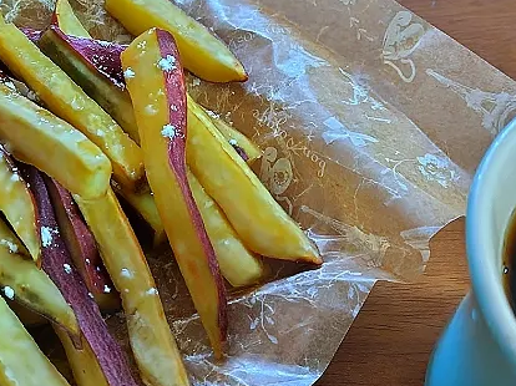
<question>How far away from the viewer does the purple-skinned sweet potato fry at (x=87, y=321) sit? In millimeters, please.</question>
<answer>415 mm</answer>
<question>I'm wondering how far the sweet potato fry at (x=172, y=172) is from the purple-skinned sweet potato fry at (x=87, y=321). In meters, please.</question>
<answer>0.051 m</answer>
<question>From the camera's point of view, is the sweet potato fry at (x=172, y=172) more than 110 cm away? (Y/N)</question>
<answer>N</answer>
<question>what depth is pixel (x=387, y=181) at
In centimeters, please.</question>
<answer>46.1 cm</answer>
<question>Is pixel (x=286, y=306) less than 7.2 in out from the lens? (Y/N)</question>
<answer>N</answer>
